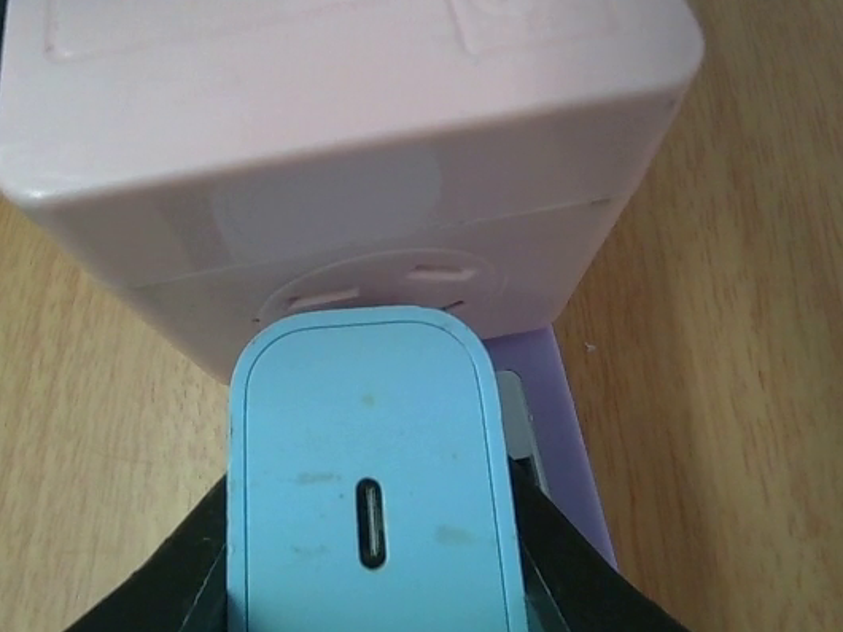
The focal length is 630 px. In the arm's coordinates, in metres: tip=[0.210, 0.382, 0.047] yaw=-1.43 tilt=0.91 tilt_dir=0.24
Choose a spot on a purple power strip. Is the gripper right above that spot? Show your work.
Purple power strip: at (528, 355)
Where the gripper would land: (374, 486)
Gap right in the picture ~ 0.025 m
Gap up in the picture ~ 0.021 m
Picture right, in the arm's axes = (cos(yaw), sin(yaw)) = (cos(-1.43), sin(-1.43)) = (0.140, -0.990)
Picture up, in the arm's axes = (-sin(yaw), cos(yaw)) = (0.990, 0.140)
Move = gap right * picture right + gap up * picture up = 0.025 * (0.140, -0.990) + 0.021 * (0.990, 0.140) = (0.024, -0.022) m
Goal = tip + move = (0.210, 0.382) + (0.024, -0.022) = (0.234, 0.360) m
Distance to move = sqrt(0.024**2 + (-0.022)**2) = 0.033 m
Lined up (within 0.02 m)? 0.033 >= 0.02, so no
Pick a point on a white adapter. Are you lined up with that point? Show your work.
White adapter: at (285, 101)
Where the gripper would land: (374, 486)
Gap right in the picture ~ 0.001 m
Gap up in the picture ~ 0.022 m
Picture right, in the arm's axes = (cos(yaw), sin(yaw)) = (cos(-1.43), sin(-1.43)) = (0.140, -0.990)
Picture up, in the arm's axes = (-sin(yaw), cos(yaw)) = (0.990, 0.140)
Move = gap right * picture right + gap up * picture up = 0.001 * (0.140, -0.990) + 0.022 * (0.990, 0.140) = (0.022, 0.002) m
Goal = tip + move = (0.210, 0.382) + (0.022, 0.002) = (0.232, 0.384) m
Distance to move = sqrt(0.022**2 + 0.002**2) = 0.022 m
Lined up (within 0.02 m)? 0.022 >= 0.02, so no
